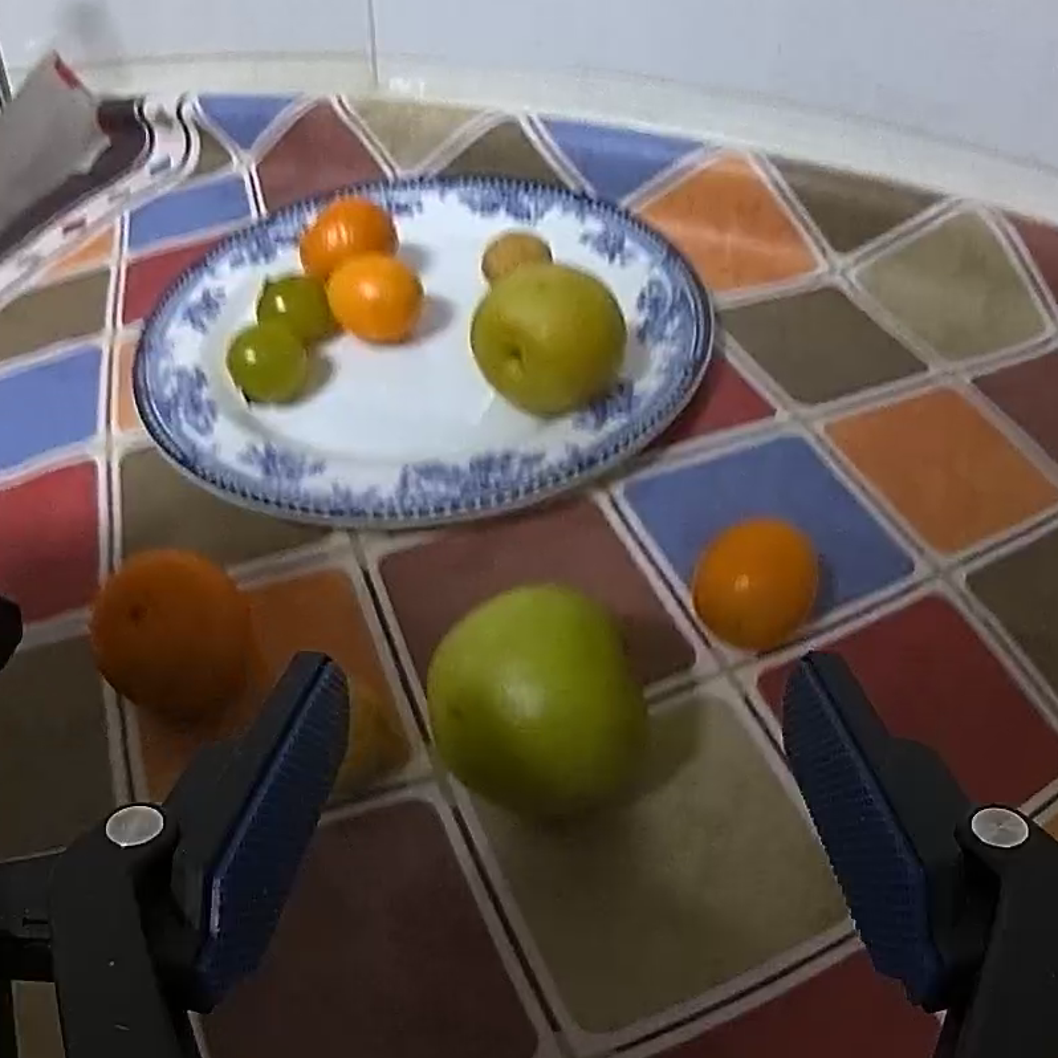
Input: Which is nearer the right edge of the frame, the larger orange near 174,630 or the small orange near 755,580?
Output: the small orange
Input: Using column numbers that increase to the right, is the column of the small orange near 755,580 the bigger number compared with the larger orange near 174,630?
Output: yes
